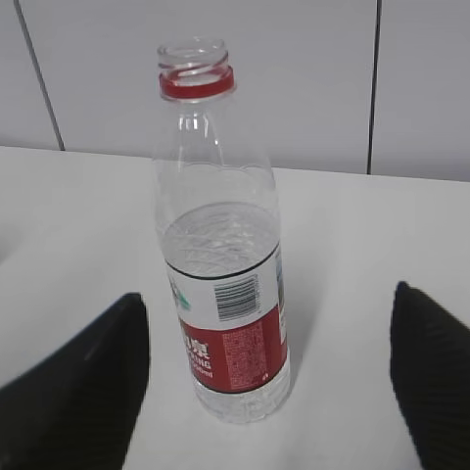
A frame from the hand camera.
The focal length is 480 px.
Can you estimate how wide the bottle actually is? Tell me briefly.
Just about 61 millimeters.

